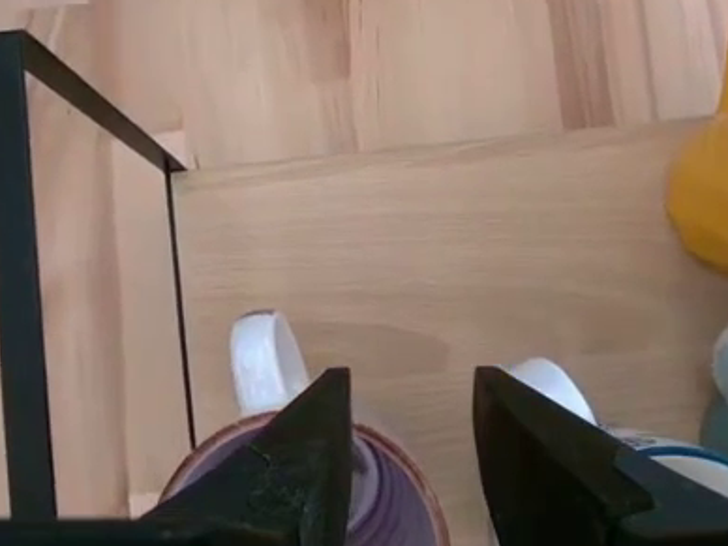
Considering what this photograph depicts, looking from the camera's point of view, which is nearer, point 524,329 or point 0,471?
point 524,329

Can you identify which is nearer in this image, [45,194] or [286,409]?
[286,409]

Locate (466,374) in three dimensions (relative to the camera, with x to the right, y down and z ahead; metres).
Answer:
(0.046, 0.045, 0.272)

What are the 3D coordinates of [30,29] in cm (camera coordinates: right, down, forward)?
(-18.4, -13.5, 33.6)

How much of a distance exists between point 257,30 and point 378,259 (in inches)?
6.01

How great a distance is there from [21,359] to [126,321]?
18.6cm

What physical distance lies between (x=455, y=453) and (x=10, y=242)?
19.7 cm

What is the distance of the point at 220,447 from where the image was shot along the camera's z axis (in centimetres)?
17.0

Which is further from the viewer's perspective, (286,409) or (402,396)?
(402,396)

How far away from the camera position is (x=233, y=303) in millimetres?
276

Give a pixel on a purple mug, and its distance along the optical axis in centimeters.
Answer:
[378, 518], 17.9 centimeters

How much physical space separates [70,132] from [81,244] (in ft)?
0.204

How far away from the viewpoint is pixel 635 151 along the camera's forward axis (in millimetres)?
283

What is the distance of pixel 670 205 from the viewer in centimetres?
27.8

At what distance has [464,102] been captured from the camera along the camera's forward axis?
1.084ft

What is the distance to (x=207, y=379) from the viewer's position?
0.272 m

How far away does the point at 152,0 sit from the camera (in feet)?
1.105

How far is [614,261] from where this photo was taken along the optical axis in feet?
0.910
